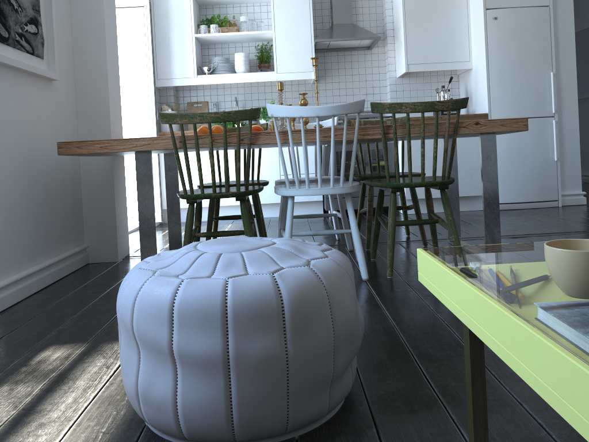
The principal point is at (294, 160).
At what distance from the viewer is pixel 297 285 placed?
106cm

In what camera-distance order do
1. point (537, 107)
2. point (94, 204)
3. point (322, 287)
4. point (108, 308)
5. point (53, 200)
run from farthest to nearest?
1. point (537, 107)
2. point (94, 204)
3. point (53, 200)
4. point (108, 308)
5. point (322, 287)

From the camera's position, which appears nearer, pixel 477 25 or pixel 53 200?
pixel 53 200

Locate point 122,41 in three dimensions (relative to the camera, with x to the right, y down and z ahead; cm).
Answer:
(-482, -335, 1422)

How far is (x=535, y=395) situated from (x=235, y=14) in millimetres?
4791

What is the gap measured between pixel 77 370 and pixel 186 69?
12.5 feet

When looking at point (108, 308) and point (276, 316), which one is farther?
point (108, 308)

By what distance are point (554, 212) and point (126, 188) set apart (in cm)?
1084

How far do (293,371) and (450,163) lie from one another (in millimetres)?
1638

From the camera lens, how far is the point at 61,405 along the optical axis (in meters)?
1.28

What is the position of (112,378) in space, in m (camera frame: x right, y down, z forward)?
(-0.51, 0.61, 1.42)

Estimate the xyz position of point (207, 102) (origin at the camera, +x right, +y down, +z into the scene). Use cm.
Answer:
(-92, -61, 534)

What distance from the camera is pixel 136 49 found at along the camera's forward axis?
13745 mm

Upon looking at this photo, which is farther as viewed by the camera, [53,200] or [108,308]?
[53,200]

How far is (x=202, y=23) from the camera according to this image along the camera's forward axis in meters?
5.34

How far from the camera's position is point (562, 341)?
8.01 m

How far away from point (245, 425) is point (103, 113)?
2.48 meters

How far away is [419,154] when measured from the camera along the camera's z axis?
4547 millimetres

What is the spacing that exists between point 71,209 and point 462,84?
3890mm

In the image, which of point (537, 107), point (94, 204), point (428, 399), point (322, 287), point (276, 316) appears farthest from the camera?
point (537, 107)

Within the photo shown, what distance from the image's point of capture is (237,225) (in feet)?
14.7

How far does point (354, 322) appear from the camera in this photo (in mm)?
1136

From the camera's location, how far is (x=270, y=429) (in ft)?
3.38
